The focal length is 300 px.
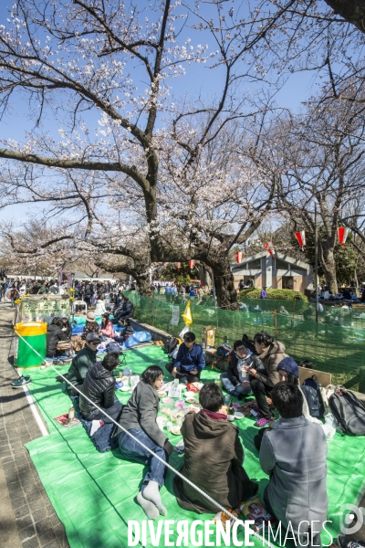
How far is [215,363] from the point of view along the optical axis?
24.0 feet

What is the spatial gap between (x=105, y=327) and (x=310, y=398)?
719cm

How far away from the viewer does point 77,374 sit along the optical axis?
18.7 feet

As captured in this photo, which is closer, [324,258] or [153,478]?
[153,478]

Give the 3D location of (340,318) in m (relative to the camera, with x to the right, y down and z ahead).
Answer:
(5.85, 1.63, 11.03)

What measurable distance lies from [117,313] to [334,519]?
39.4 feet

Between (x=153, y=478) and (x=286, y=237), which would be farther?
(x=286, y=237)

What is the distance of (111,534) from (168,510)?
575 mm

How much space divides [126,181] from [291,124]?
737 cm

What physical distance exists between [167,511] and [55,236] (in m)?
15.0

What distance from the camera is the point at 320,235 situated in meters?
23.9

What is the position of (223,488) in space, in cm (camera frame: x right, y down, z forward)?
(38, 201, 280)

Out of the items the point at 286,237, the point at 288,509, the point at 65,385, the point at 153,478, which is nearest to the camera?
the point at 288,509

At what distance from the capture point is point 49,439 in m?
4.22

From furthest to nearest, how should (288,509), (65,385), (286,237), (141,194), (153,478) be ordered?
(286,237) > (141,194) > (65,385) > (153,478) > (288,509)

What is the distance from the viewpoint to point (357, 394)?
17.0ft

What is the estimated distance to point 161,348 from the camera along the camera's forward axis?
9.26 m

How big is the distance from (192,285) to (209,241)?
20.2 metres

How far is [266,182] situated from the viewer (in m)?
12.8

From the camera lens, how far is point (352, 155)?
13906 mm

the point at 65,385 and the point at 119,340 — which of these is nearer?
the point at 65,385

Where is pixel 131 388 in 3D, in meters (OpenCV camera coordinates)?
(-1.02, 2.30, 6.00)

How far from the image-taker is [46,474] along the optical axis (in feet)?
11.4
